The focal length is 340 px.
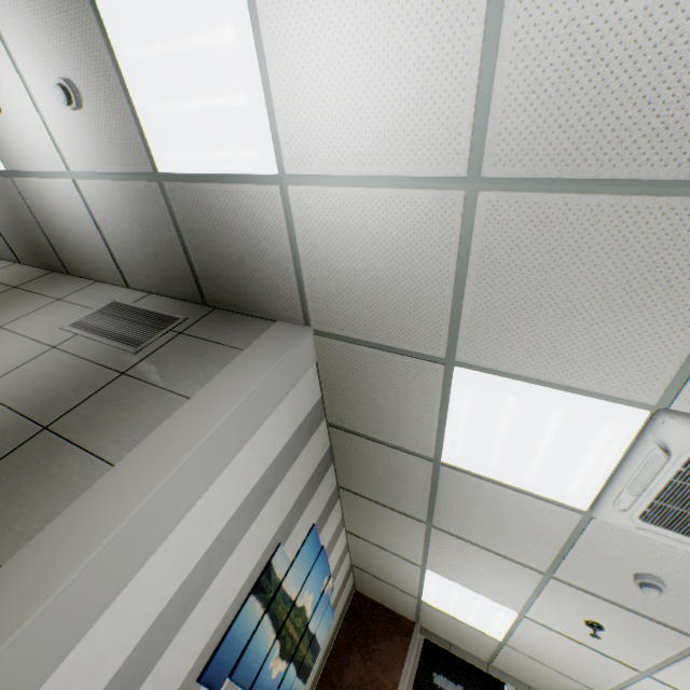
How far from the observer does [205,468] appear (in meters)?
1.78

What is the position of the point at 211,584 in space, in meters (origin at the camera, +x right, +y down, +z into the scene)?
(-0.81, 1.45, 2.09)

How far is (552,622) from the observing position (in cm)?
328

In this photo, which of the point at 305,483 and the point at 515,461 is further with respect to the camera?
the point at 305,483

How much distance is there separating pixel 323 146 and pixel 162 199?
1370 mm

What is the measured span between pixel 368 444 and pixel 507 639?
10.5 ft

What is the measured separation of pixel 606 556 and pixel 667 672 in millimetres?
1593

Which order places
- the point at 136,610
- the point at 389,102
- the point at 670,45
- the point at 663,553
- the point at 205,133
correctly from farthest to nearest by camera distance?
1. the point at 663,553
2. the point at 205,133
3. the point at 136,610
4. the point at 389,102
5. the point at 670,45

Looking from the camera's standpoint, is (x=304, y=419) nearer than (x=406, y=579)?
Yes

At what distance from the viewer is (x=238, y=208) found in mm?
2131

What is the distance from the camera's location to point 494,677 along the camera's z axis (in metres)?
4.68

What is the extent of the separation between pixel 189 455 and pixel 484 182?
1.83 m

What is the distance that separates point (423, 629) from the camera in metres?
5.02

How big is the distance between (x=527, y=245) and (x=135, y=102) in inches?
91.3

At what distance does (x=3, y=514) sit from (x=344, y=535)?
3.59 m

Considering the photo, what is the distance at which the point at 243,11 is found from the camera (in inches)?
58.9

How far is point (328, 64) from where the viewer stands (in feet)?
4.81

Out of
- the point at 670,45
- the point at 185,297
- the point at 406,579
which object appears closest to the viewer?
the point at 670,45

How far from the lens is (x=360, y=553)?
177 inches

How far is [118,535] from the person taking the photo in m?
1.40

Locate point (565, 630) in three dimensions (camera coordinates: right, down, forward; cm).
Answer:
(208, 269, 326)

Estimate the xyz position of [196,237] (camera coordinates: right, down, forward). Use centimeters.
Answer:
(-105, -76, 245)
